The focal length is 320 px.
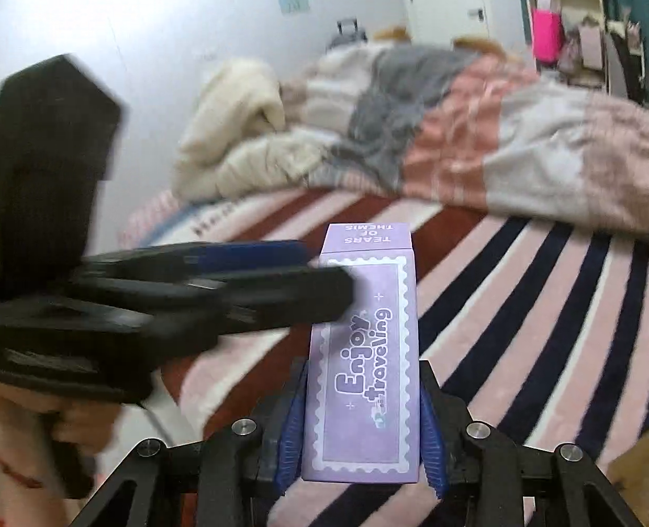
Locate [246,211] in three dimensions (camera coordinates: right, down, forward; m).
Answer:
(-0.166, -0.110, 0.664)

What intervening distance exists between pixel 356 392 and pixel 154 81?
2272 millimetres

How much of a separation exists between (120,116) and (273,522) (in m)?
0.317

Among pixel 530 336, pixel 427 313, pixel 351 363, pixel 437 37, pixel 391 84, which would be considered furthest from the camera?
pixel 437 37

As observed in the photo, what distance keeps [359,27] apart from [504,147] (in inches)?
106.03

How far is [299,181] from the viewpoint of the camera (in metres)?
0.679

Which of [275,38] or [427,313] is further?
[275,38]

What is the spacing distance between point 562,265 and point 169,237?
76.3 cm

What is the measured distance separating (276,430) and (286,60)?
8.536ft

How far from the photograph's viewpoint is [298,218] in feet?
1.912

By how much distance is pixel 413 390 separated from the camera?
3.56 inches

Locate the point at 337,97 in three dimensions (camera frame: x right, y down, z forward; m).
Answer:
(0.022, -0.377, 0.662)

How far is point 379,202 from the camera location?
1.848 ft

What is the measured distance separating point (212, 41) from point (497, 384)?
7.937ft

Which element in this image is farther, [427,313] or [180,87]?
[180,87]

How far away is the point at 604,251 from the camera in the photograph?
33.6 cm

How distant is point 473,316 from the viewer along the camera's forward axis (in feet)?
1.077

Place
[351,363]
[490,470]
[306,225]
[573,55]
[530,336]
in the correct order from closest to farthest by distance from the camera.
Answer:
[490,470] → [351,363] → [530,336] → [306,225] → [573,55]

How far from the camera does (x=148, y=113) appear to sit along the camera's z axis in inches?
67.21

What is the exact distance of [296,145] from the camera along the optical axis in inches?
26.48

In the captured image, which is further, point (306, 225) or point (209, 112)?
point (209, 112)

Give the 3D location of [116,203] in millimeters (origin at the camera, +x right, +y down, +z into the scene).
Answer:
(-1370, -413, 1778)

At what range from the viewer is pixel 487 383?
0.263 meters
